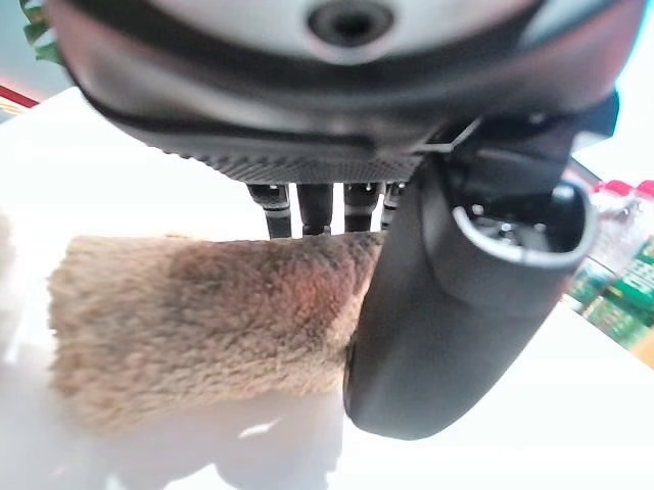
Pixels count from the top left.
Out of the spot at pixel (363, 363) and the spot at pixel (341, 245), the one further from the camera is the spot at pixel (341, 245).
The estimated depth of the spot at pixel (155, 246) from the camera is eleven centimetres.
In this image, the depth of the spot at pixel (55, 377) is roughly nine centimetres.
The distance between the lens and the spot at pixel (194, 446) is eleven centimetres.
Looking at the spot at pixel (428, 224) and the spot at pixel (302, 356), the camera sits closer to the spot at pixel (428, 224).
